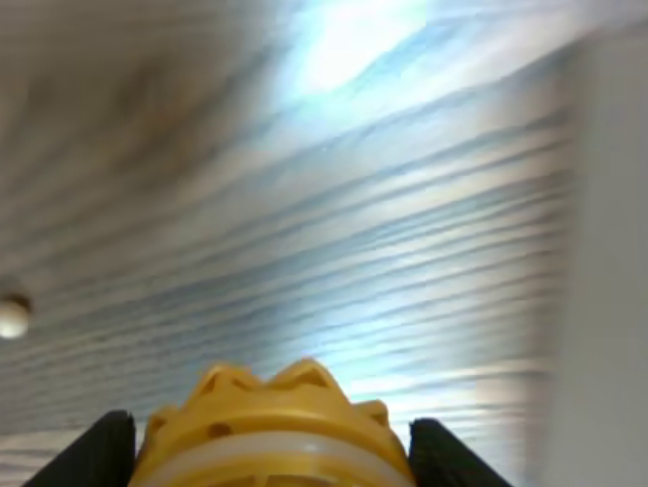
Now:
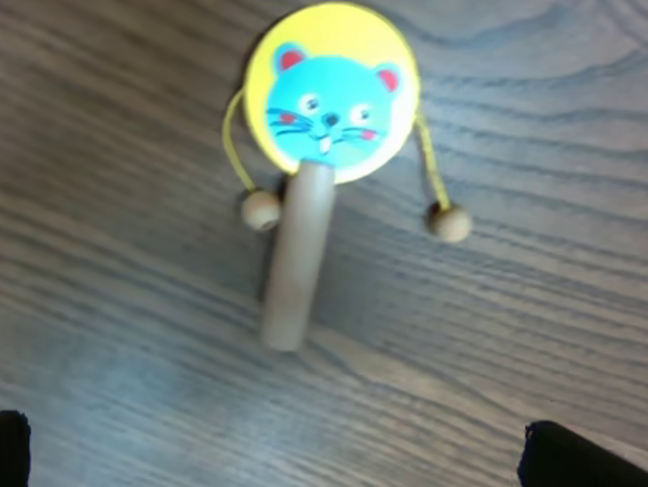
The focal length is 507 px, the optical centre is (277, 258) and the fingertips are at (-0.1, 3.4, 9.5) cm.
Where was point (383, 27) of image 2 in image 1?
out of view
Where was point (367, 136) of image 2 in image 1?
out of view
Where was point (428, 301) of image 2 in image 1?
[67, 374]
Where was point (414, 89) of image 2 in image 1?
out of view
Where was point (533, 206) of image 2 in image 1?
[80, 256]
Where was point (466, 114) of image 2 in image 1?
out of view
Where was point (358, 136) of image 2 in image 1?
out of view
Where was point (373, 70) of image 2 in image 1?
out of view
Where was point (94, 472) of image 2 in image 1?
out of view
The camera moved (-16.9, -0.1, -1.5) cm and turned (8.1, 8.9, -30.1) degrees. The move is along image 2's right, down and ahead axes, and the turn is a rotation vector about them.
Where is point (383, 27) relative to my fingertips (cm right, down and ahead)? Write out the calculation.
Match in image 1: out of view, so can't triangulate
Estimated depth ≈ 14.2 cm
Right of the camera = (x - centre x) × depth / focal length = (383 - 277) × 14.2 / 507 = 3.0 cm
Down from the camera = (y - centre y) × depth / focal length = (27 - 258) × 14.2 / 507 = -6.5 cm
Offset = (right, down, depth) - fingertips = (3.0, -6.5, 14.2) - (-0.1, 3.4, 9.5) = (3.1, -9.9, 4.7) cm
Between the fingers? no
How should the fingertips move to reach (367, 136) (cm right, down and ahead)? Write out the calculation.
Match in image 1: out of view, so can't triangulate
Estimated depth ≈ 14.8 cm
Right of the camera = (x - centre x) × depth / focal length = (367 - 277) × 14.8 / 507 = 2.6 cm
Down from the camera = (y - centre y) × depth / focal length = (136 - 258) × 14.8 / 507 = -3.6 cm
Offset = (right, down, depth) - fingertips = (2.6, -3.6, 14.8) - (-0.1, 3.4, 9.5) = (2.7, -7.0, 5.3) cm
Between the fingers? no
